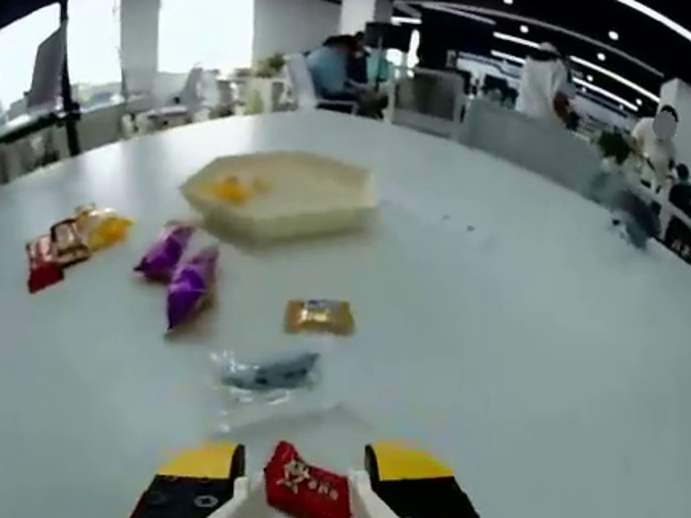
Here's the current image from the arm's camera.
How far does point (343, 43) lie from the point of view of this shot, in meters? Looks like 2.262 m.
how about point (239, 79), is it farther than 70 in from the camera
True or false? true
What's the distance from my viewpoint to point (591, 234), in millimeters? Roughly 481 mm.
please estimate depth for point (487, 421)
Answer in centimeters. It's 16.5 cm away.
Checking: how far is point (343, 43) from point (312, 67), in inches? I get 15.1 in.
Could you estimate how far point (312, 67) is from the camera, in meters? It's 2.167 m away.
